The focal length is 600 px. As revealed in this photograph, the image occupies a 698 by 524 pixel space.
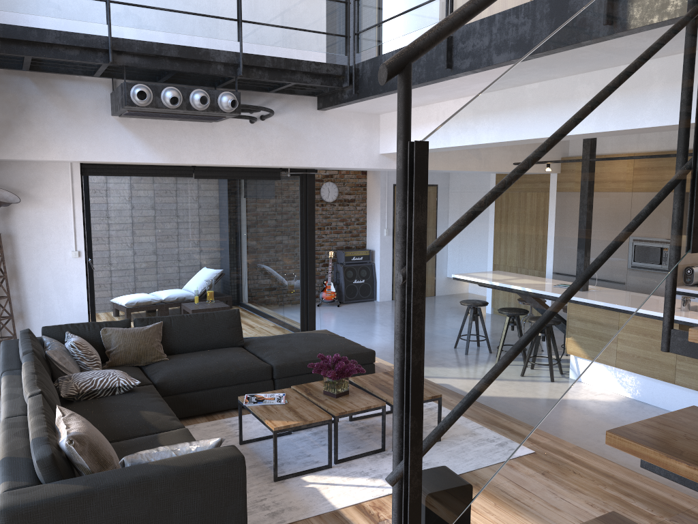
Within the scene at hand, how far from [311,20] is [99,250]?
11.3ft

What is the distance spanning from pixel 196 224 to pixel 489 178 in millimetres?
6261

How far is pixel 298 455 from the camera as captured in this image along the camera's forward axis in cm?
410

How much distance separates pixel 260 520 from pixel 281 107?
14.3 feet

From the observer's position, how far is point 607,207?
1251mm

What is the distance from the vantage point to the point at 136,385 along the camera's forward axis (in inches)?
166

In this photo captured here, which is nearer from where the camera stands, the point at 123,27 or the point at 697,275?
the point at 123,27

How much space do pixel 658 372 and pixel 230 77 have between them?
15.6 ft

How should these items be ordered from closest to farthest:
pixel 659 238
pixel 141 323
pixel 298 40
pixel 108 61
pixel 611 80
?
pixel 611 80 → pixel 659 238 → pixel 108 61 → pixel 141 323 → pixel 298 40

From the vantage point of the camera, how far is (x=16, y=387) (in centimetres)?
370

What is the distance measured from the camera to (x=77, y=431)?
2.69 m

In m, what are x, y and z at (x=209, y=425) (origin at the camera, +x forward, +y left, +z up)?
(4.63, 1.07, -1.18)

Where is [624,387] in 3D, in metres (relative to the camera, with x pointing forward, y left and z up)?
(5.93, -2.71, -1.14)

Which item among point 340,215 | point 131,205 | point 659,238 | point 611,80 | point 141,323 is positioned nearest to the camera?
point 611,80

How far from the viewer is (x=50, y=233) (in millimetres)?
5779

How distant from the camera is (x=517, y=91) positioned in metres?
1.09

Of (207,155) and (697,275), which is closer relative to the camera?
(207,155)

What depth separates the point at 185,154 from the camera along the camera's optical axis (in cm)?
593

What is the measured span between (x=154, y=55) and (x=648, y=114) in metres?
4.62

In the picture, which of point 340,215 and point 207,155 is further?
point 340,215

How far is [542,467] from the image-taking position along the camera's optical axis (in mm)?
3945

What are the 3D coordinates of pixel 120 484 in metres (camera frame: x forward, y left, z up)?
(2.51, 0.95, -0.89)

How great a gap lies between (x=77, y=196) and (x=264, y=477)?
3.58 metres
